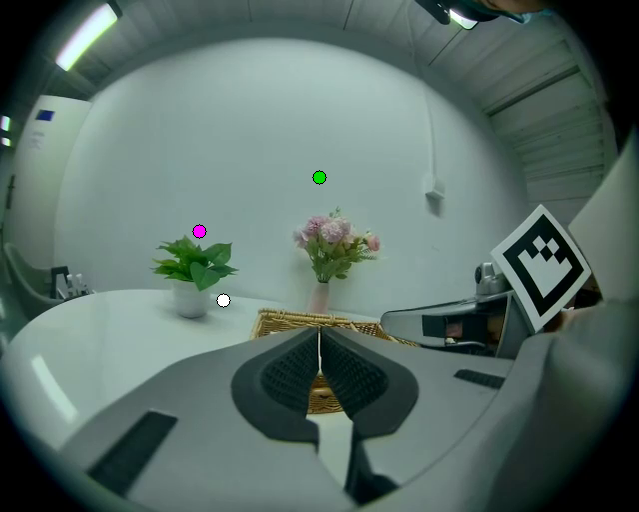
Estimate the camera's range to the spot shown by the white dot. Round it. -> 43 centimeters from the camera.
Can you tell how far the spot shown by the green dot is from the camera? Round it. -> The spot shown by the green dot sits about 51 centimeters away.
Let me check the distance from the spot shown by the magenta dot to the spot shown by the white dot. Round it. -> Around 26 centimeters, point to point.
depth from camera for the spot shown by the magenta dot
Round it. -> I'd estimate 46 centimeters.
